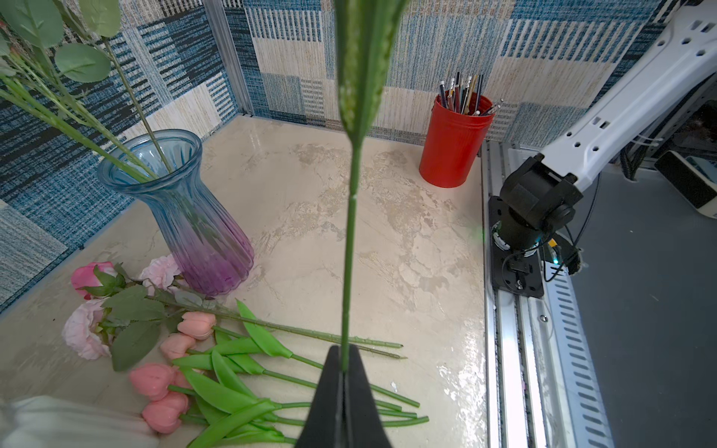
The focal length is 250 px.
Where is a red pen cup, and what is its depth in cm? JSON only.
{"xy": [456, 131], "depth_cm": 46.2}
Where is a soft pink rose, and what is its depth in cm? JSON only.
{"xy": [80, 338], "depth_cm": 31.2}
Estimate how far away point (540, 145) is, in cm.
62.2
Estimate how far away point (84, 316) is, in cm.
32.3
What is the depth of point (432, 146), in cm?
51.4
